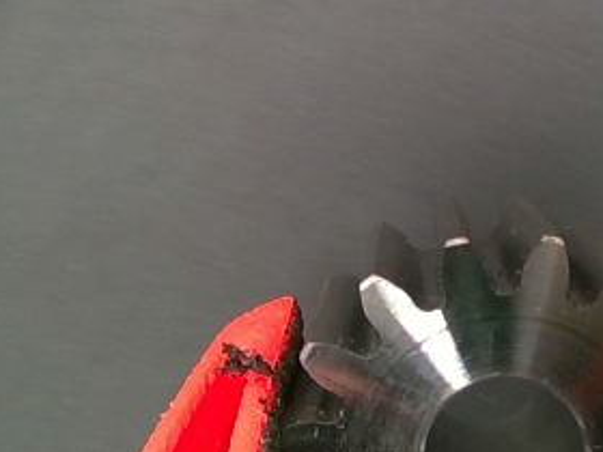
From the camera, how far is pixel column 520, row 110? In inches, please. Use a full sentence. The distance between the lens and pixel column 520, row 110 is 5.5 in.
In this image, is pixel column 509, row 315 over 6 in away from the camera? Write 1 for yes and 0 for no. 0
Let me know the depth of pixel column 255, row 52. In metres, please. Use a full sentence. Pixel column 255, row 52 sits 0.143 m from the camera.
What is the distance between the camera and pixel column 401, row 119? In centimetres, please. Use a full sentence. Along the camera's viewing axis, pixel column 401, row 119 is 14.3 cm out.
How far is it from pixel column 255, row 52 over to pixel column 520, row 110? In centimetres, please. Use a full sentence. Measured in 3D, the distance from pixel column 255, row 52 to pixel column 520, row 110 is 4.7 cm.
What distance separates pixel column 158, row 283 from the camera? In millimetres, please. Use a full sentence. Measured from the camera, pixel column 158, row 283 is 153 mm away.
